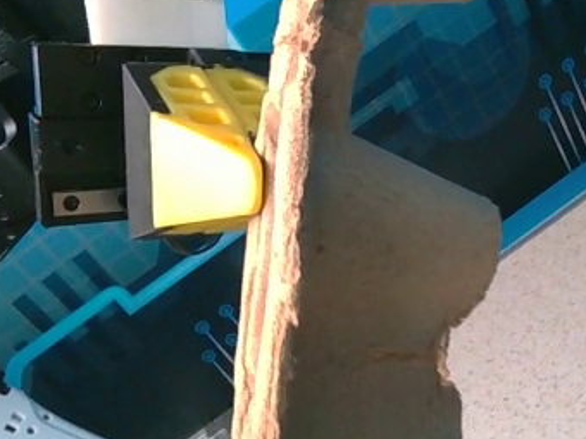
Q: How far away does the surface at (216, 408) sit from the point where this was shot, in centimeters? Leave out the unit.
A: 90.4
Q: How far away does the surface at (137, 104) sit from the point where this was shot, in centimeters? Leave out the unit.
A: 20.5
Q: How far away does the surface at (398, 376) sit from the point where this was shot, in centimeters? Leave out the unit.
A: 13.1
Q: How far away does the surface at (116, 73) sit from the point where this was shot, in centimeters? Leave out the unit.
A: 23.6
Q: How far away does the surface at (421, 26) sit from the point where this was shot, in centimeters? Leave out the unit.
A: 79.4
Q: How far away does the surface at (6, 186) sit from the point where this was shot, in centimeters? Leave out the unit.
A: 34.0
